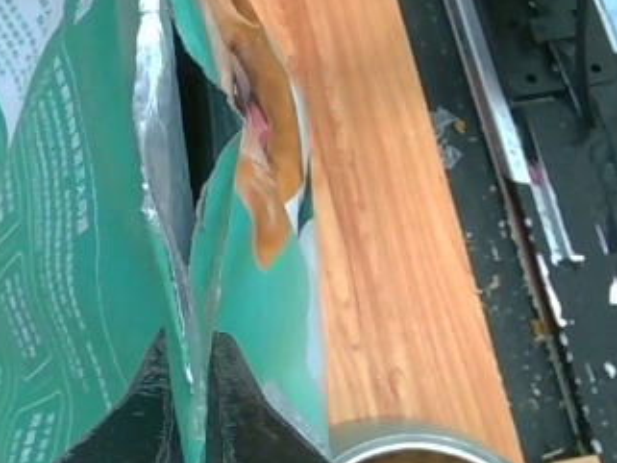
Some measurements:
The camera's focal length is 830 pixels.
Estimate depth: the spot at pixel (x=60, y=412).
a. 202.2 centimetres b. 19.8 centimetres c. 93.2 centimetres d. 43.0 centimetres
b
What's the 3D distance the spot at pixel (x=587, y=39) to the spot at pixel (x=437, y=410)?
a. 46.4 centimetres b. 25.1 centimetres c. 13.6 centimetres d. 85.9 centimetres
b
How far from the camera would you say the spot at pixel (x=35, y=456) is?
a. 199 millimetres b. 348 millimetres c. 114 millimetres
a
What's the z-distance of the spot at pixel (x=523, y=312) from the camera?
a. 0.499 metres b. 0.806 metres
a
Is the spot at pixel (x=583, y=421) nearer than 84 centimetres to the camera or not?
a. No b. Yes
b
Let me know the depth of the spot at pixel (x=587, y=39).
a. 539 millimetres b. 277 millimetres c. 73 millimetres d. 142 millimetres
a
